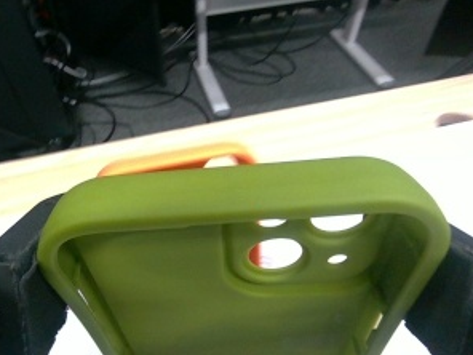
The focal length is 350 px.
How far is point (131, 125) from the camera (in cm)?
140.1
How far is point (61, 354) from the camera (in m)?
0.240
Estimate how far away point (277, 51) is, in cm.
165.6
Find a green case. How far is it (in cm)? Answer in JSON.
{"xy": [189, 314], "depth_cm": 8.9}
